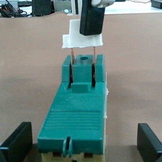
Input: The load switch at (78, 123): lateral and vertical shift needed to align the TCP (inches)?
Output: Roughly 0.1 inches left and 1.0 inches up.
